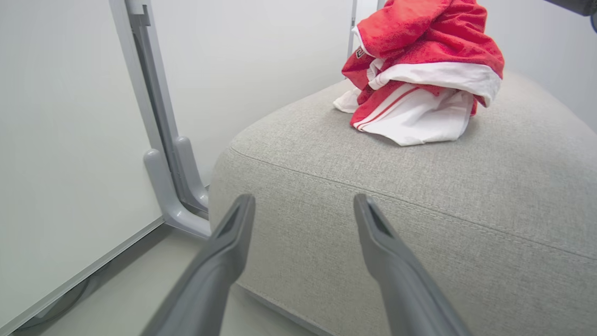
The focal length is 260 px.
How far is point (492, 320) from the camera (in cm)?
22.3
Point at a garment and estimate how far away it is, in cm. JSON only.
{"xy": [424, 65], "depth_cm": 28.1}
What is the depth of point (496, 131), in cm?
31.7
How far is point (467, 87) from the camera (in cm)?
27.0
